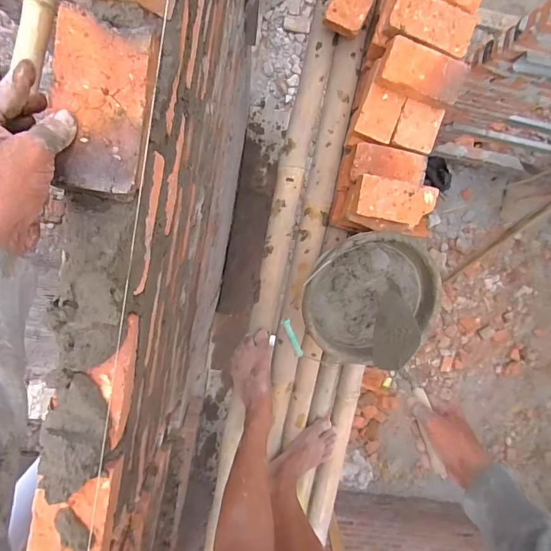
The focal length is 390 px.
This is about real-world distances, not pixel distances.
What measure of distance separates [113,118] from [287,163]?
65.0 cm

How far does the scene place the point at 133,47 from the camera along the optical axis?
1.120 ft

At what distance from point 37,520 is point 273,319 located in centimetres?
63.1

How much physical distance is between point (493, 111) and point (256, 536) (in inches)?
93.16

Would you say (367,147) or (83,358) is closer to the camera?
(83,358)

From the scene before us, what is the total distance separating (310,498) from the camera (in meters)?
1.103

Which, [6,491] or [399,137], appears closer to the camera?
[6,491]

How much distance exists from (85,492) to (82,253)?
279mm

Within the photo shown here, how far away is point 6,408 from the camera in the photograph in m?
0.263

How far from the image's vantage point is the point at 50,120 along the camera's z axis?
31.1cm

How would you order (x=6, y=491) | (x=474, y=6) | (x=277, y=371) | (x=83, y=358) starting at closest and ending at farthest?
(x=6, y=491), (x=83, y=358), (x=474, y=6), (x=277, y=371)

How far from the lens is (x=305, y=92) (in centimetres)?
95.1

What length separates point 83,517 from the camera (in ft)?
1.466

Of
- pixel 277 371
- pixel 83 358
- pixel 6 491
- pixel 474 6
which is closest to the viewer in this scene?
pixel 6 491

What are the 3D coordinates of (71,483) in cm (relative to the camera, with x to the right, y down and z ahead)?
(-22.6, 23.0, 43.7)

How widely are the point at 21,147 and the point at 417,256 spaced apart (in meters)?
0.758

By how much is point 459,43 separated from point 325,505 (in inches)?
45.90

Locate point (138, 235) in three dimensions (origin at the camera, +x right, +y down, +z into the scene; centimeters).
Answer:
(-14.0, -4.1, 40.4)

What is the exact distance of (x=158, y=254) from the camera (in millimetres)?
493

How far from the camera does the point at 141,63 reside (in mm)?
342

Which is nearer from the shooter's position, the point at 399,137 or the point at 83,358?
the point at 83,358

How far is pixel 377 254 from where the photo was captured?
0.889m

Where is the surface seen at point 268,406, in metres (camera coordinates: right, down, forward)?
(-0.016, 0.310, 0.931)
